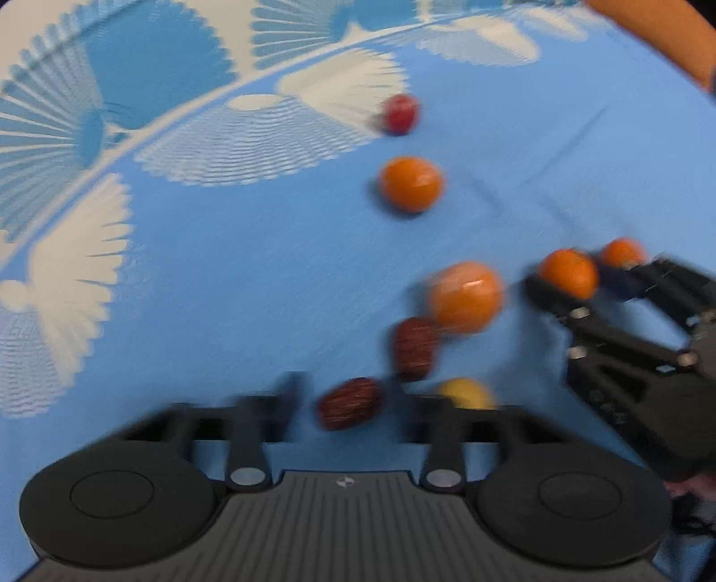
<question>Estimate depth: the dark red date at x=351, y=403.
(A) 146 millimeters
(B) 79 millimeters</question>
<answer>(A) 146 millimeters</answer>
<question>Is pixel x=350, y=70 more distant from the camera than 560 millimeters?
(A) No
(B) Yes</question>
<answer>(A) No</answer>
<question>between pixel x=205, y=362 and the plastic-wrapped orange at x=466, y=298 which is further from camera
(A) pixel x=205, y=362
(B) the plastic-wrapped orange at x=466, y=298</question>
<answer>(A) pixel x=205, y=362</answer>
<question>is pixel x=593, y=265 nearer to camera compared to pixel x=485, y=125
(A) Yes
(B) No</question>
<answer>(A) Yes</answer>
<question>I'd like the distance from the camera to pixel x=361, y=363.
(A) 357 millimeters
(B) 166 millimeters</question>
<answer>(B) 166 millimeters</answer>
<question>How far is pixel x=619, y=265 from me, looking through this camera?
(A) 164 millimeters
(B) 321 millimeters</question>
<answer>(A) 164 millimeters</answer>
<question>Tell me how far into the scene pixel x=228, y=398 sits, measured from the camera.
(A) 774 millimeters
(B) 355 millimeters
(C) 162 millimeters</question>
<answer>(C) 162 millimeters</answer>
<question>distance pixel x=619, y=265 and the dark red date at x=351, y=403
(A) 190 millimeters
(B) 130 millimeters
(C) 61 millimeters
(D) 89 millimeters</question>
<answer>(A) 190 millimeters</answer>
